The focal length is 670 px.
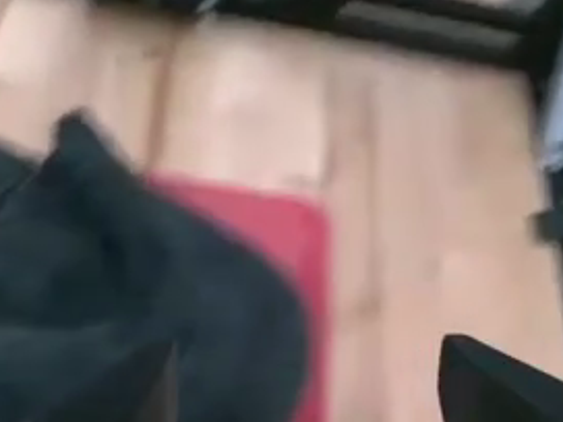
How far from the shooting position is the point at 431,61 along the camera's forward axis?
0.651 metres

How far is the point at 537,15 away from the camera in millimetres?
631

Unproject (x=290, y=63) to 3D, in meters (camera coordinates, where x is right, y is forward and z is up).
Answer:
(0.007, 0.609, 0.131)

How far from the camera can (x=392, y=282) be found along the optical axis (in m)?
0.504

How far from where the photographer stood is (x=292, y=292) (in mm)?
402

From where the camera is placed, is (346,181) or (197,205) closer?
(197,205)

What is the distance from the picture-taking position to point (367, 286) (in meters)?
0.496

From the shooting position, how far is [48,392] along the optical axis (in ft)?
0.985

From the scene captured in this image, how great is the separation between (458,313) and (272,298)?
17.7 cm

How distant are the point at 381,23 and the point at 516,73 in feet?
0.465

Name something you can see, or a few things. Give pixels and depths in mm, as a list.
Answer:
- dark hat (102, 321): 334 mm

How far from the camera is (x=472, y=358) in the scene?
9.3cm

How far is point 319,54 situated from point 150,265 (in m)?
0.338

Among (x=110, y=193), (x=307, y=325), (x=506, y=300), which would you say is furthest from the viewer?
(x=506, y=300)

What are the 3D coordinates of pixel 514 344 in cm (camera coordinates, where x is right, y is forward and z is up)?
(17.2, 49.8, -9.9)

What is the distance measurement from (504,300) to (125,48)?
1.222ft

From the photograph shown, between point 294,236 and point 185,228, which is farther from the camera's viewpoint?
point 294,236

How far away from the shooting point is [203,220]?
1.325 ft
